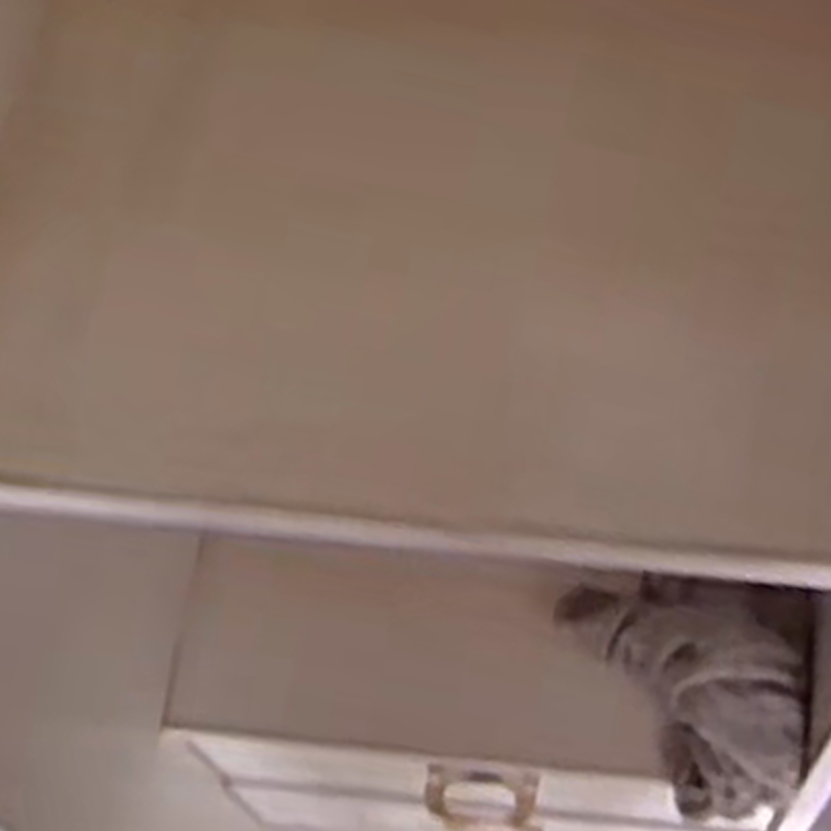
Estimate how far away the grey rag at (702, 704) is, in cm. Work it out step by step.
Edge pixels: (554, 620), (815, 620)
True size ≈ 15.8 cm
Size in pixels = 815 − 554 = 261 px
Focal length ≈ 1590 px
Depth = focal length × true size / size in pixels = 1590 × 15.8 / 261 = 96.3 cm
